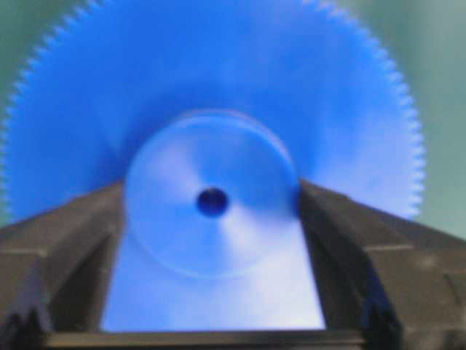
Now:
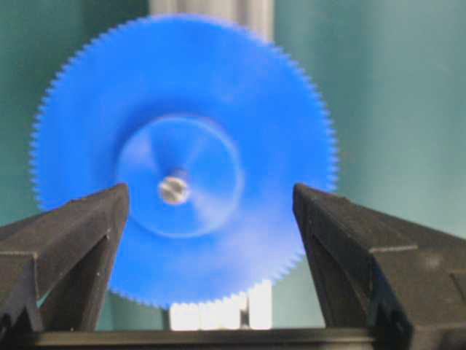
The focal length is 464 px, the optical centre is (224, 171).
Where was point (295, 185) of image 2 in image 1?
moved
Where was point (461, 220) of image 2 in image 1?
out of view
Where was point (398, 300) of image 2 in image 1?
on the gripper
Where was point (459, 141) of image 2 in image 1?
out of view
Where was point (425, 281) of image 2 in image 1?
on the gripper
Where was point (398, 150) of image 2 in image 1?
out of view
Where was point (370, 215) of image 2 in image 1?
on the gripper
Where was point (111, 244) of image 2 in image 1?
on the gripper
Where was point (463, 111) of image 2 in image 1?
out of view
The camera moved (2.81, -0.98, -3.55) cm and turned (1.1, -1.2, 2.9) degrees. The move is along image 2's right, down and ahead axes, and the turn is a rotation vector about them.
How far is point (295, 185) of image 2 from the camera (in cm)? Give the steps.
Match in image 1: it moved, so can't triangulate
Estimated depth ≈ 15.7 cm
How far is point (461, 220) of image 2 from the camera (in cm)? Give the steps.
Match in image 1: out of view, so can't triangulate
Estimated depth ≈ 28.7 cm
